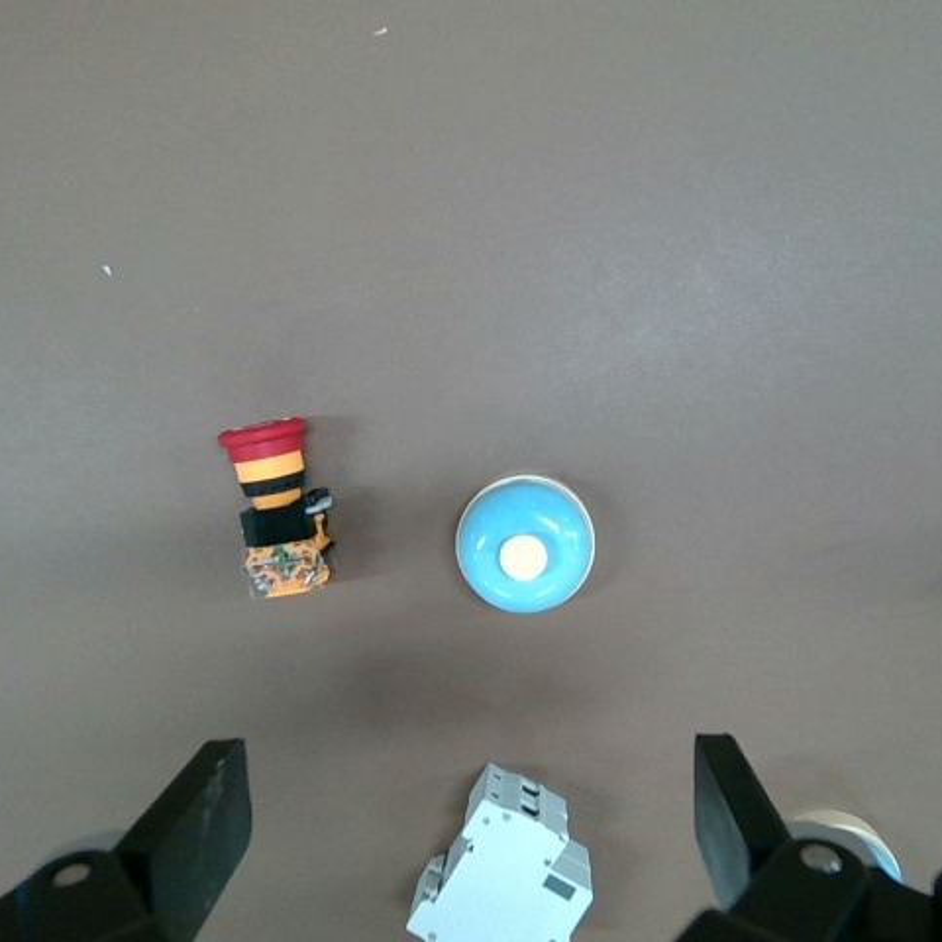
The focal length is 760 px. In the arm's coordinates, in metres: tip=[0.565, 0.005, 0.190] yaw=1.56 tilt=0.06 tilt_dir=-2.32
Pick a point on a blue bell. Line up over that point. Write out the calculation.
Blue bell: at (524, 542)
Spot straight below the gripper: (509, 587)
Offset right in the image ≈ 0.007 m
Offset up in the image ≈ 0.020 m
Image right, in the arm's axes = (cos(yaw), sin(yaw)) = (cos(1.56), sin(1.56)) = (0.011, 1.000)
Image up, in the arm's axes = (-sin(yaw), cos(yaw)) = (-1.000, 0.011)
Move = offset right × image right + offset up × image up = 0.007 × (0.011, 1.000) + 0.020 × (-1.000, 0.011) = (-0.020, 0.007) m
New position = tip + move = (0.565, 0.005) + (-0.020, 0.007) = (0.545, 0.012) m
Distance to move = √((-0.020)² + 0.007²) = 0.021 m
Lined up already (within 0.02 m)? 0.021 ≥ 0.02, so no
